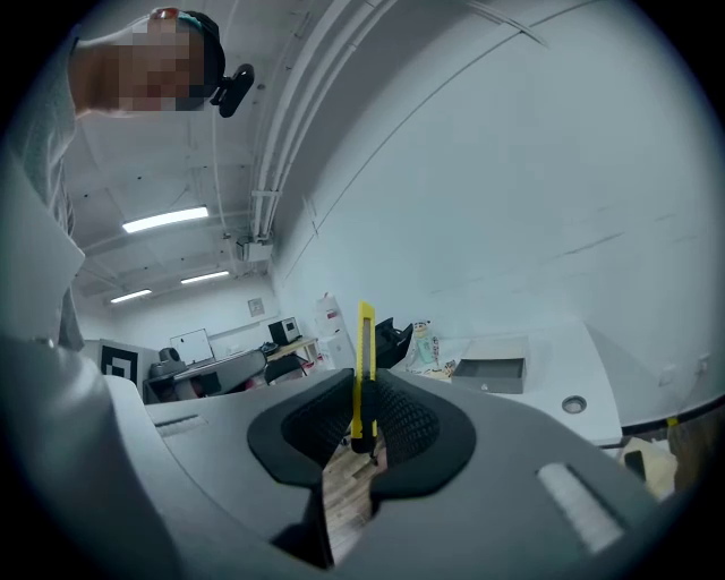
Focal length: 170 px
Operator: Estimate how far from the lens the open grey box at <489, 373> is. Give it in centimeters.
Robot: 45.2cm
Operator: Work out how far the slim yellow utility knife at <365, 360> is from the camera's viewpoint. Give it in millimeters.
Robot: 106mm
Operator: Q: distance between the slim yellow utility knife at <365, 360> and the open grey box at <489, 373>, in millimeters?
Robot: 597mm
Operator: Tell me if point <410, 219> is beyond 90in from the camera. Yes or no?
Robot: no
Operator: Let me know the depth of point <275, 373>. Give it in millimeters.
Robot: 1662mm
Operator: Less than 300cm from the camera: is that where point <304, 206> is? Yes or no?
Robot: yes
